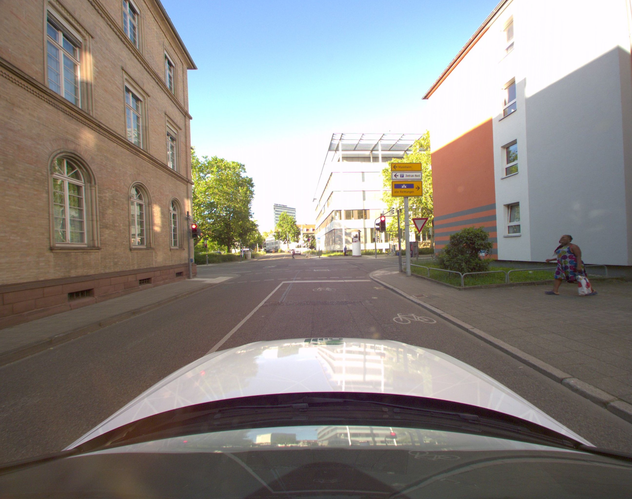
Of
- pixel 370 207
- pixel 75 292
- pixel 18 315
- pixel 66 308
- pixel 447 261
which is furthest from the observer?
pixel 370 207

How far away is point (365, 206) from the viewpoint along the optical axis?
47.6 metres

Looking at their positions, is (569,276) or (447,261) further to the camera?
(447,261)

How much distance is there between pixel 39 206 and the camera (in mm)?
6092

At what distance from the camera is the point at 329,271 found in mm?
15468

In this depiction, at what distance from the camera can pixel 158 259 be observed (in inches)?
446

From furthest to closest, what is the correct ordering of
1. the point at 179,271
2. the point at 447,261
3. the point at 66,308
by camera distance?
1. the point at 179,271
2. the point at 447,261
3. the point at 66,308

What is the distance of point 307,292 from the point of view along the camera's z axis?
8.50 m

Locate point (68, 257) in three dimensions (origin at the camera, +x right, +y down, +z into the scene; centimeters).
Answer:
(-727, 28, 683)

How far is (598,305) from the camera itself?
495cm

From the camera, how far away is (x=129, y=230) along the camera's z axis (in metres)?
9.39

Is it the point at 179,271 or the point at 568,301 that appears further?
the point at 179,271

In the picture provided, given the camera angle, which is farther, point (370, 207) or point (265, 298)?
point (370, 207)

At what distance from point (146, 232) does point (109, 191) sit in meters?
2.66

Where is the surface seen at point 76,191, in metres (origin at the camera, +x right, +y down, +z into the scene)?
(-7.93, -1.82, 7.69)

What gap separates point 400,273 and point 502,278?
508 cm

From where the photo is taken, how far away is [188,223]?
551 inches

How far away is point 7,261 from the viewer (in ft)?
17.7

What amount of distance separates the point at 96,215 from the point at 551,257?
13.9 m

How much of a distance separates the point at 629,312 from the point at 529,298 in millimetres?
1581

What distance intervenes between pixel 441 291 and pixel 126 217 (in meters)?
11.9

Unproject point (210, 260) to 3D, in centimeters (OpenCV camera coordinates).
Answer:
(-1571, 175, 3367)

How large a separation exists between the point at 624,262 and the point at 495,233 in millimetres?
4802
